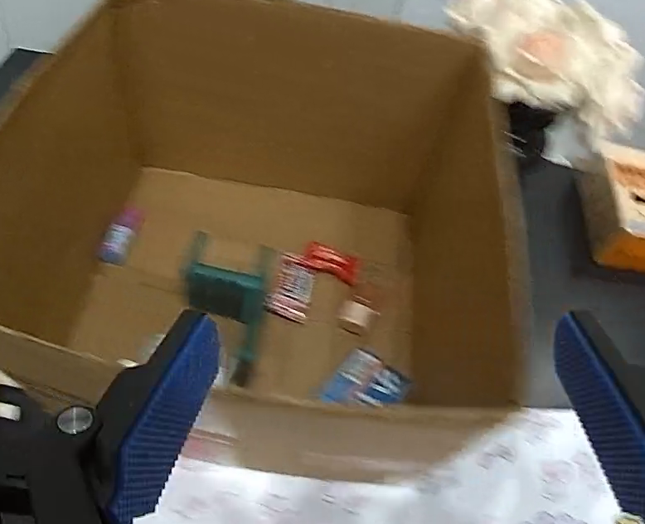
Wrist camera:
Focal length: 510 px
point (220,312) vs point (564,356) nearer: Point (564,356)
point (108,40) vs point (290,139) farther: Point (290,139)
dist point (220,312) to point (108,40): 0.23 metres
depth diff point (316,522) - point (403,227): -0.14 metres
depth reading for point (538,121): 0.44 metres
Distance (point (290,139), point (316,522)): 0.32 metres
